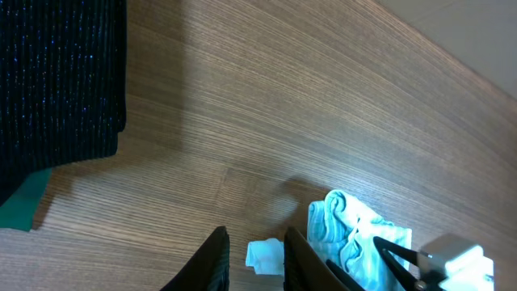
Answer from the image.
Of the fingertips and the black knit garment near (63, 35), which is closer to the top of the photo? The black knit garment near (63, 35).
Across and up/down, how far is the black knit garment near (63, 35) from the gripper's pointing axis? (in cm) Left: 9.1 centimetres / up: 6.5 centimetres.
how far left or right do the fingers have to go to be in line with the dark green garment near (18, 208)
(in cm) Left: 19.2 centimetres.
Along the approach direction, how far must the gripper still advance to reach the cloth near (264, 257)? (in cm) Approximately 13.1 centimetres.
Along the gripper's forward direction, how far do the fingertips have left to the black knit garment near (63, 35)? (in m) Approximately 0.062 metres.
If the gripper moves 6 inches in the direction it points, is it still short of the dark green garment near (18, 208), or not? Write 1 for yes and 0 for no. 0
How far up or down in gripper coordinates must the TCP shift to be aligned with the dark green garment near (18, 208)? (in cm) Down: 6.4 centimetres.
